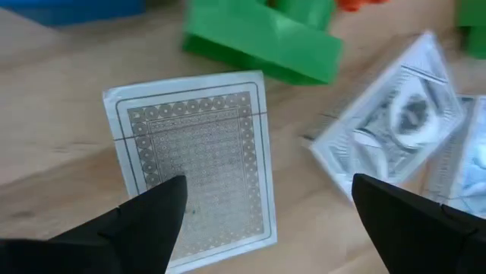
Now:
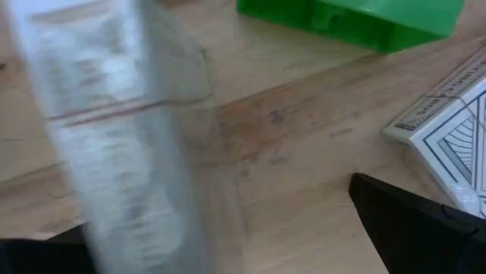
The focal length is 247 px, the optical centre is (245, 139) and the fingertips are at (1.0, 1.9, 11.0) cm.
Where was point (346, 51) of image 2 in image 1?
[268, 81]
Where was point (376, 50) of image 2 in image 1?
[286, 83]
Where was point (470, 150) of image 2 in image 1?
[346, 151]
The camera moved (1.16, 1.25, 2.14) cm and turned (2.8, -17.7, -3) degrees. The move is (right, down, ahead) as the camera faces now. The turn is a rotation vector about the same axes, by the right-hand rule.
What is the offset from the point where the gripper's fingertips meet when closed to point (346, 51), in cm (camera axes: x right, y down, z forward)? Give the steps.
Match in image 1: (268, 81)
Lens distortion: small
Corrected for the turn = (268, 81) rotated by (-2.8, 17.7, 3) degrees = (352, 93)
Parallax in y = 93 - 51 = 42 px
Pixels from centre = 93 - 139 = -46 px
Depth = (focal length * move down - pixels from centre * move ahead) / parallax = (247 * 1.25 - (-46) * 2.14) / 42 = (308.75 - (-98.44)) / 42 = 407.19 / 42 = 9.7 cm
Right of the camera = (x - centre x) * depth / focal length = (346 - 245) * 9.7 / 247 = 4.0 cm
Down from the camera = (y - centre y) * depth / focal length = (51 - 139) * 9.7 / 247 = -3.5 cm
From the fingertips = (right, down, depth) - fingertips = (4.0, -3.5, 9.7) - (1.0, 1.9, 11.0) = (3.0, -5.4, -1.3) cm
Between the fingers? no
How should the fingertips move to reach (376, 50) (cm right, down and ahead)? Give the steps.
Match in image 1: (286, 83)
Lens distortion: small
Corrected for the turn = (286, 83) rotated by (-2.8, 17.7, 3) degrees = (374, 95)
Parallax in y = 95 - 50 = 45 px
Pixels from centre = 95 - 139 = -44 px
Depth = (focal length * move down - pixels from centre * move ahead) / parallax = (247 * 1.25 - (-44) * 2.14) / 45 = (308.75 - (-94.16)) / 45 = 402.91 / 45 = 9.0 cm
Right of the camera = (x - centre x) * depth / focal length = (376 - 245) * 9.0 / 247 = 4.8 cm
Down from the camera = (y - centre y) * depth / focal length = (50 - 139) * 9.0 / 247 = -3.2 cm
From the fingertips = (right, down, depth) - fingertips = (4.8, -3.2, 9.0) - (1.0, 1.9, 11.0) = (3.8, -5.1, -2.0) cm
Between the fingers? no
